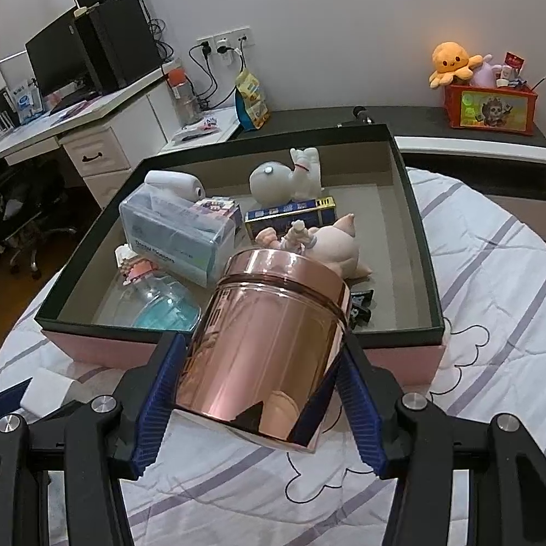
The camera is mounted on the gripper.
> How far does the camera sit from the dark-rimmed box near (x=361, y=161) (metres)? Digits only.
0.323
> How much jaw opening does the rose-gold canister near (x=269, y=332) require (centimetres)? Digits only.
4.3
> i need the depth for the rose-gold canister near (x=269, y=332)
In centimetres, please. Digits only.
9.4
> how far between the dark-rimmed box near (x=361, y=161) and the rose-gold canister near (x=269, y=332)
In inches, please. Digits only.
10.9
